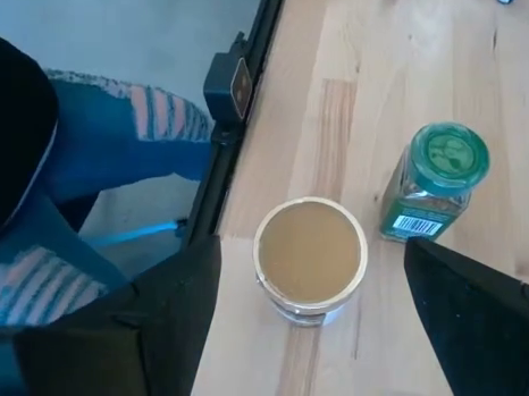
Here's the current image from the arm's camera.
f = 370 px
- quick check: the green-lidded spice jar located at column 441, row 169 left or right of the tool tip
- Right.
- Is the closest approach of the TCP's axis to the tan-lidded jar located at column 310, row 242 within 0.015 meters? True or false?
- False.
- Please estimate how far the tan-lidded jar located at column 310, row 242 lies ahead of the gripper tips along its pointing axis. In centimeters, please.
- 7.3 centimeters.
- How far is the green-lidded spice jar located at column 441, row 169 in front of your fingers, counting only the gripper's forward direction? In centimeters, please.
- 10.0 centimeters.
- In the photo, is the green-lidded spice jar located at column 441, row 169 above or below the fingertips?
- Above.
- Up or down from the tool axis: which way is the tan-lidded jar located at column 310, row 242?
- Down.
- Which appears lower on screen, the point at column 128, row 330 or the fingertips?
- The point at column 128, row 330.
